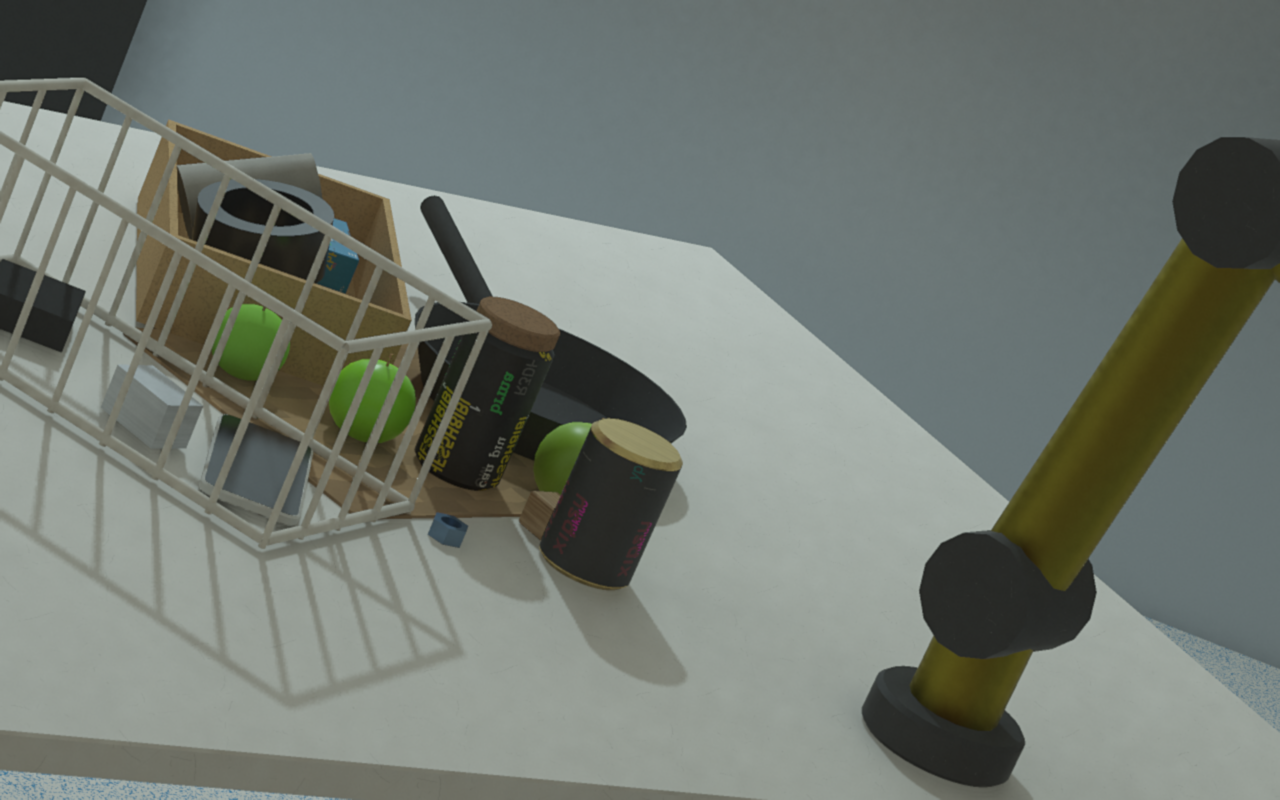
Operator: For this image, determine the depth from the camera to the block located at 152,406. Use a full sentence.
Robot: The camera is separated from the block located at 152,406 by 9.0 ft.
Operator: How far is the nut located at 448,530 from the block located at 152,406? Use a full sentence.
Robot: Going straight from the nut located at 448,530 to the block located at 152,406 covers 0.8 ft.
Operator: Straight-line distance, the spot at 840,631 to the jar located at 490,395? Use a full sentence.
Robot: A string stretched from the spot at 840,631 to the jar located at 490,395 would measure 1.1 ft.
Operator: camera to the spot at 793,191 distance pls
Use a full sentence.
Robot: The range from the camera to the spot at 793,191 is 18.7 ft.
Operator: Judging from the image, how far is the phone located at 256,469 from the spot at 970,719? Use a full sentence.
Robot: In the real scene, the phone located at 256,469 and the spot at 970,719 are separated by 1.8 ft, point to point.
